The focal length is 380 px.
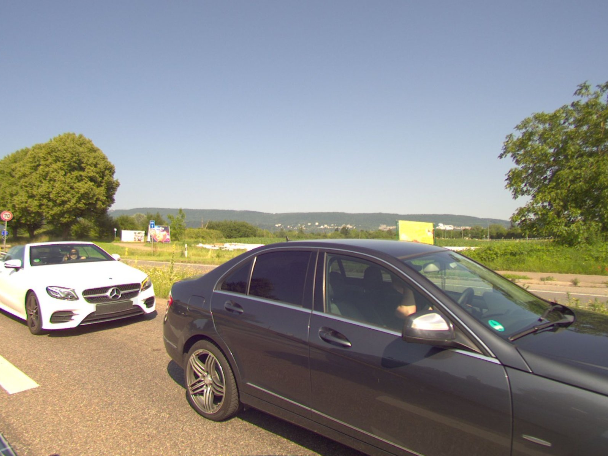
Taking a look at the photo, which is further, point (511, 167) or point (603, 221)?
point (511, 167)

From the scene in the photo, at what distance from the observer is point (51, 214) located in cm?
4699

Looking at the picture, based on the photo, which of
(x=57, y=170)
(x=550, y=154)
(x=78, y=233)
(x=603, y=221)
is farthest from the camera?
(x=78, y=233)

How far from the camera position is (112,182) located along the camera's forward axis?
2172 inches

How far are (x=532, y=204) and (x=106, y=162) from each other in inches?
2099

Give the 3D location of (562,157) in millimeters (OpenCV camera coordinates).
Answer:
(16584, -4411, 25838)

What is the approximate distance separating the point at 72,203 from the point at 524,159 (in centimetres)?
5004

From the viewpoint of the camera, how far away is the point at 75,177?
50522 mm

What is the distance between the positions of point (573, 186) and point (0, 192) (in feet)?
238

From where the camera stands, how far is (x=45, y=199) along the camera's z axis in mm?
47240

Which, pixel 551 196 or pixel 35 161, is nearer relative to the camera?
pixel 551 196

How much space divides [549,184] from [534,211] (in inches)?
83.0

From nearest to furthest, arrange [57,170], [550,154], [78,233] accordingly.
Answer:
[550,154] → [57,170] → [78,233]

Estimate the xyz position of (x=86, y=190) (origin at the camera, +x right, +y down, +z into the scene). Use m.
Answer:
(-29.71, -4.91, 49.43)

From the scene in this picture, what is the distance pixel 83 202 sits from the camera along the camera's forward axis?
50094 mm

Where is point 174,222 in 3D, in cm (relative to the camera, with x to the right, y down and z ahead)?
(-2443, -104, 6962)

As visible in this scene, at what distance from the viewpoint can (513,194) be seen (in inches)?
1000

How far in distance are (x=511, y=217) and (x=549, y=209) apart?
1.90 metres

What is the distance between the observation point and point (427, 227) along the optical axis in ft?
86.6

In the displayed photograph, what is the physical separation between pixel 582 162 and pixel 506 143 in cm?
452

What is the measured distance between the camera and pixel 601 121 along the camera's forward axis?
2135 centimetres

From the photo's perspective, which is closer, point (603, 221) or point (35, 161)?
point (603, 221)

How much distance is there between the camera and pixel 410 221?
25688 millimetres
